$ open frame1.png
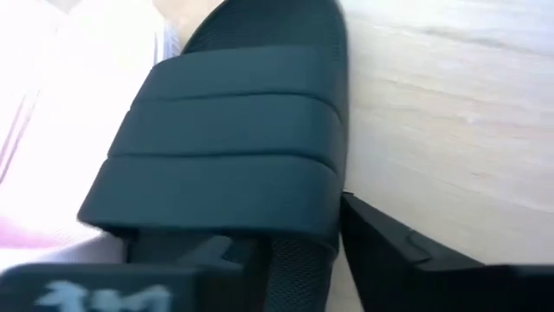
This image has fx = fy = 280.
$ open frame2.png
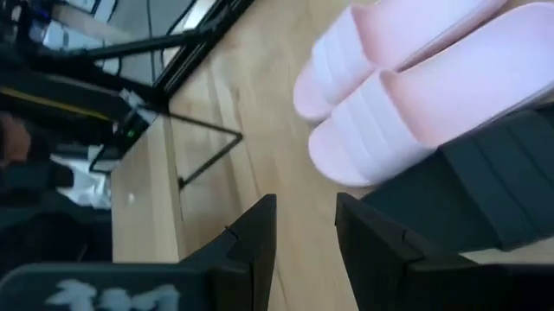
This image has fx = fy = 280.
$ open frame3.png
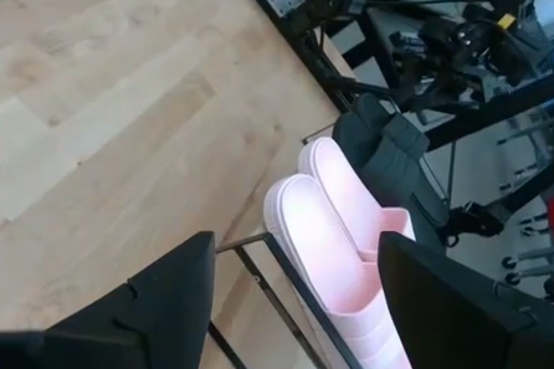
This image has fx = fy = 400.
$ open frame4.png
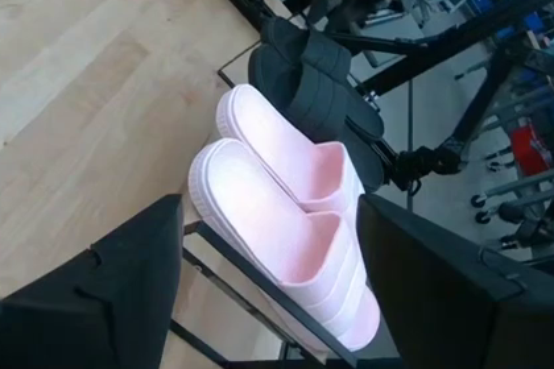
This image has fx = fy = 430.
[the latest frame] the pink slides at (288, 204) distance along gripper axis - 27.1 centimeters
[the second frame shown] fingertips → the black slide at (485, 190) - 17.4 centimeters
